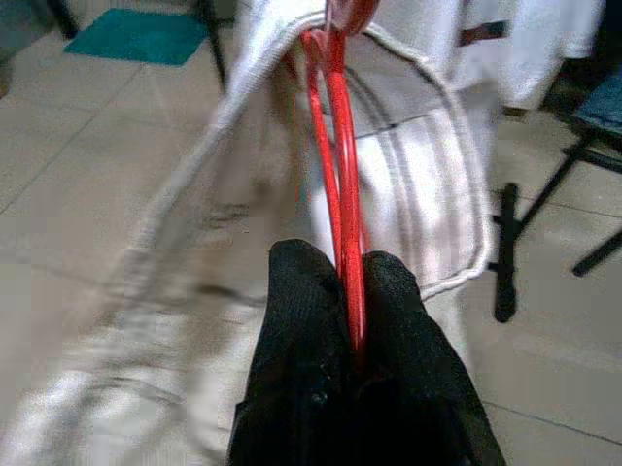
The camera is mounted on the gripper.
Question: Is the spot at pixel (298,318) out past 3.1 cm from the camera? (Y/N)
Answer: Y

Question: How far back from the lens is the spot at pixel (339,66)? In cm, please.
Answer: The depth is 8.4 cm.

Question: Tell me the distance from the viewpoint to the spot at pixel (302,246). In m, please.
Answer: 0.089 m, roughly.

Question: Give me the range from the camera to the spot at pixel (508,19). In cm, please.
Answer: The spot at pixel (508,19) sits about 43.8 cm away.

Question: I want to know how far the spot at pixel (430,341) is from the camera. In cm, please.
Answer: The spot at pixel (430,341) sits about 6.4 cm away.

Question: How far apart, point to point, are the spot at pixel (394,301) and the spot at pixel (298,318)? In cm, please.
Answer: That's roughly 1.8 cm.

